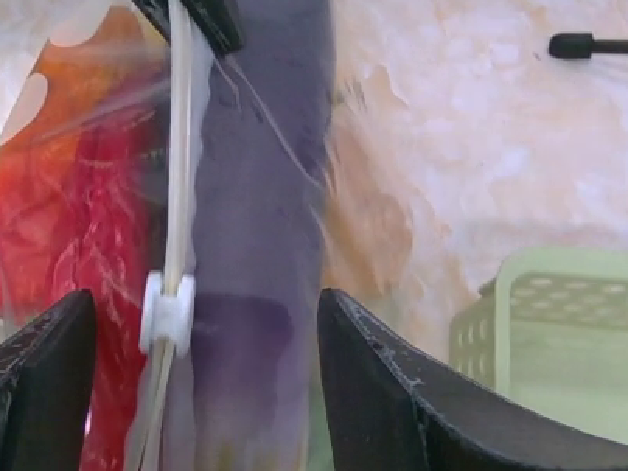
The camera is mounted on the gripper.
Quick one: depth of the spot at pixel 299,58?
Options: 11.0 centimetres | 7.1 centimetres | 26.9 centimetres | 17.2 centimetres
17.2 centimetres
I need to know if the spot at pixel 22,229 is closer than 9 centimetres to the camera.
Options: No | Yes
No
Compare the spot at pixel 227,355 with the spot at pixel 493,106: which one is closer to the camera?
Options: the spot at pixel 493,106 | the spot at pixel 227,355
the spot at pixel 227,355
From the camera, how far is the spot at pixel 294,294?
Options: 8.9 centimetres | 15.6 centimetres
15.6 centimetres
